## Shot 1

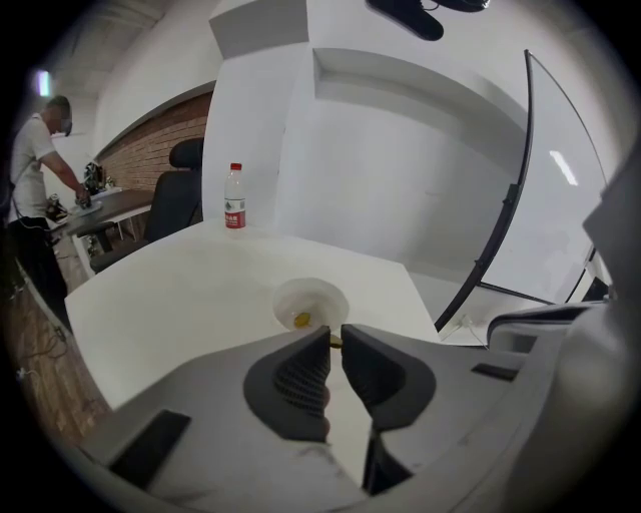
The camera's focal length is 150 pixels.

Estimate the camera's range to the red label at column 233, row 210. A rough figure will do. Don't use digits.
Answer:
Thirty-eight centimetres
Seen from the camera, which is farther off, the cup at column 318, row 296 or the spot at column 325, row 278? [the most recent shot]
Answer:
The spot at column 325, row 278
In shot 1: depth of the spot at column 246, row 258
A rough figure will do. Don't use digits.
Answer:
Thirty-five centimetres
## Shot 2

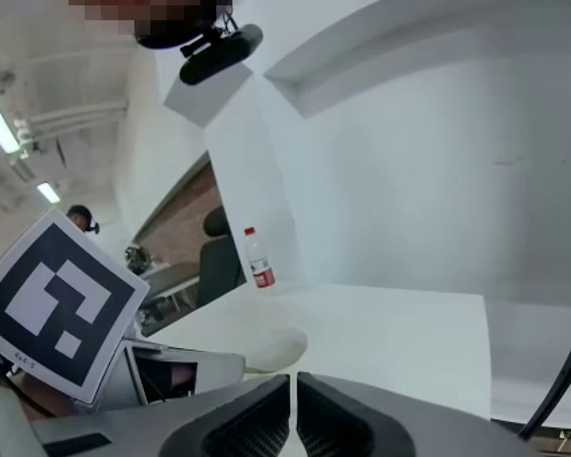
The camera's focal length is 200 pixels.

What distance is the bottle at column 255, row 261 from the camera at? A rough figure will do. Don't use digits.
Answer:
Fifty-nine centimetres
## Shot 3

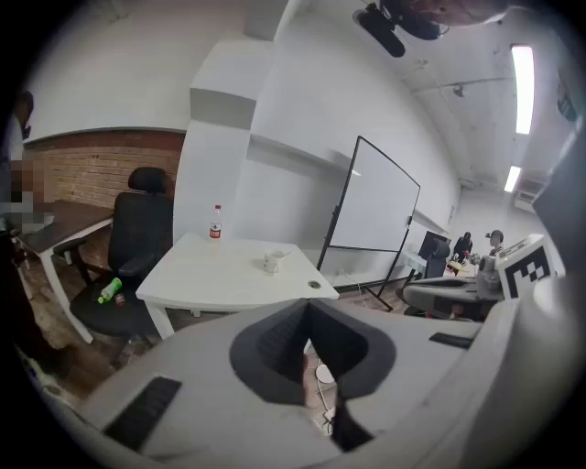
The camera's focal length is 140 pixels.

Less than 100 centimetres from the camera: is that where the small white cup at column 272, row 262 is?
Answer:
Yep
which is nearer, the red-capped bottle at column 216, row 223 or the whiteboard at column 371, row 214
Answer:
The red-capped bottle
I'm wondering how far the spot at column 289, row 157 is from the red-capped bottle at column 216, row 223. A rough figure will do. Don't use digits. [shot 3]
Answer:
Seventy-four centimetres
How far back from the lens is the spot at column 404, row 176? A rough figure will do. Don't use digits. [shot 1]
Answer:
Fifty-three centimetres
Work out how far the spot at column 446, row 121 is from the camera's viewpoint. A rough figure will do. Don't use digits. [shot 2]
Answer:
Forty-three centimetres
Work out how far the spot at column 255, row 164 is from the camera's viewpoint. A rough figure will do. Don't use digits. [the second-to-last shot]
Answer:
Sixty-eight centimetres
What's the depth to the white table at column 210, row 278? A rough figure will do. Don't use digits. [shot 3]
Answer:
Forty-five centimetres
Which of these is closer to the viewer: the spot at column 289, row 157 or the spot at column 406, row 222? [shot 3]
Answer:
The spot at column 289, row 157
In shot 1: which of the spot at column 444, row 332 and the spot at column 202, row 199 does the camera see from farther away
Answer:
The spot at column 444, row 332
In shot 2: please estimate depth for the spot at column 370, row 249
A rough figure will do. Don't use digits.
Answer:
Sixty-six centimetres
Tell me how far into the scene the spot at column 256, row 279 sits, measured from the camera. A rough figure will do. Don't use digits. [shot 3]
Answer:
Fifty-four centimetres
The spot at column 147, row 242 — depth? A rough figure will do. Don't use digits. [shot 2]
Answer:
Three hundred six centimetres
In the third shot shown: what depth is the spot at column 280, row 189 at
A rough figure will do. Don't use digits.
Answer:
One hundred seven centimetres
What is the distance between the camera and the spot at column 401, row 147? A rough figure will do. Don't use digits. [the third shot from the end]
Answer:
Forty-nine centimetres
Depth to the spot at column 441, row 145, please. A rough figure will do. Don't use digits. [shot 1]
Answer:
Forty-four centimetres
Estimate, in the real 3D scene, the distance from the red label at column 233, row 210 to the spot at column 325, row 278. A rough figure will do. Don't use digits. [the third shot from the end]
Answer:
Thirty-two centimetres
